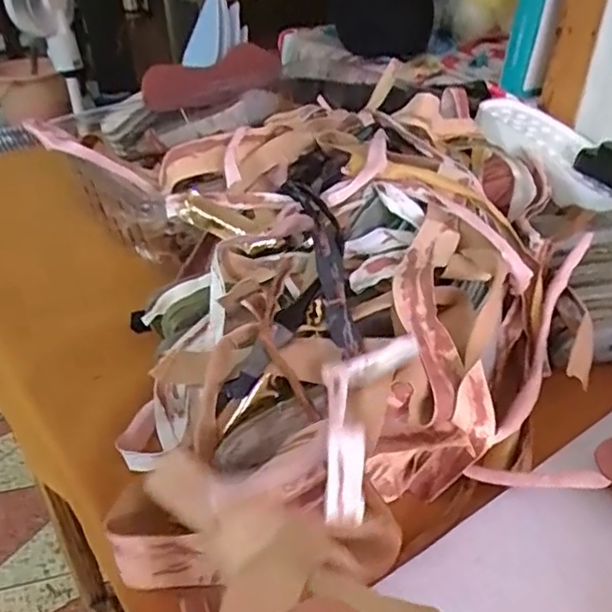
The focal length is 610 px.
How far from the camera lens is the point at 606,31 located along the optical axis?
627 millimetres

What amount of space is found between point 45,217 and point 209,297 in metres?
0.32

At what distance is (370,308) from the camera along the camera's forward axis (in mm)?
396

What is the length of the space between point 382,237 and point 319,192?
76 mm

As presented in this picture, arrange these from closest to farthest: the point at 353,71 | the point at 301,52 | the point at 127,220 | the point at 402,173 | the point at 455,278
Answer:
the point at 455,278 < the point at 402,173 < the point at 127,220 < the point at 353,71 < the point at 301,52

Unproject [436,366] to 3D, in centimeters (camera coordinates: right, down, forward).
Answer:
(7.7, 3.6, 36.4)

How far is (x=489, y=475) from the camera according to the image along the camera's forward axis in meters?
0.38

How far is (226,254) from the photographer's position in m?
0.47

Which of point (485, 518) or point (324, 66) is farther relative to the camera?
point (324, 66)

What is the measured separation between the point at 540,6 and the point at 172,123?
46.0 cm

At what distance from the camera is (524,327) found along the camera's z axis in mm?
458

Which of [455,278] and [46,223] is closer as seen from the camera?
[455,278]

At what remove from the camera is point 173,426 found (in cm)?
44.6

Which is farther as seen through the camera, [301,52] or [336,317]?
[301,52]

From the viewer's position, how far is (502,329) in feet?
1.53

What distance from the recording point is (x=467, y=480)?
0.38 meters

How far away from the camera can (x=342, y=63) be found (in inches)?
34.74

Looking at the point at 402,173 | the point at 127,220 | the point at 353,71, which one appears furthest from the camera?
the point at 353,71

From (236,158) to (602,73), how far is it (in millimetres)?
403

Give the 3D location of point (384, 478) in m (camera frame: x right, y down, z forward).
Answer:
(0.048, 0.106, 0.372)

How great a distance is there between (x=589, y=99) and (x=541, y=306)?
12.93 inches

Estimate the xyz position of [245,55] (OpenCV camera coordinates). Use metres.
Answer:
(-0.084, -0.349, 0.873)

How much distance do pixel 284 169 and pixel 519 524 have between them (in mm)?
353
